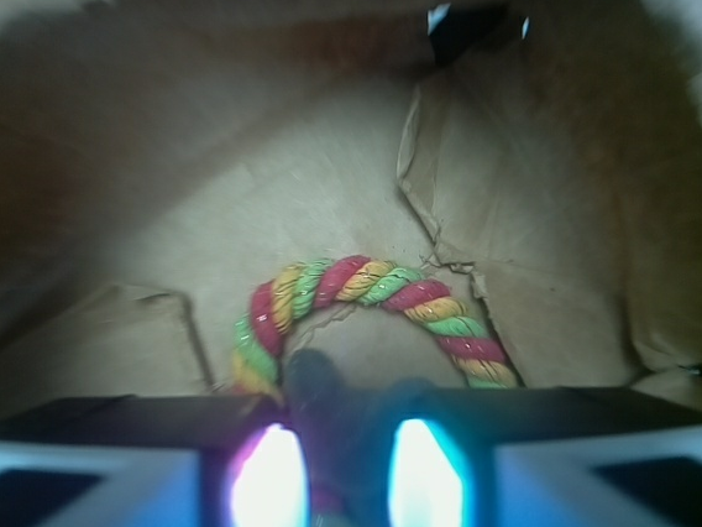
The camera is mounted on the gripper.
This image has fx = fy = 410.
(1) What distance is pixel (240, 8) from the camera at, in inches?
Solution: 4.4 inches.
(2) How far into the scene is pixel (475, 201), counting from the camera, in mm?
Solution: 167 millimetres.
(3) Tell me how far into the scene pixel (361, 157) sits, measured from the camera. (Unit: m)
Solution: 0.167 metres.
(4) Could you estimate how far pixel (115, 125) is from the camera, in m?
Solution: 0.130 metres.
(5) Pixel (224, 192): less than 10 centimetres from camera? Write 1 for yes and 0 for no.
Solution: 0
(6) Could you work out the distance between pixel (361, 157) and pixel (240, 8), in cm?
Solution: 7.1 centimetres.
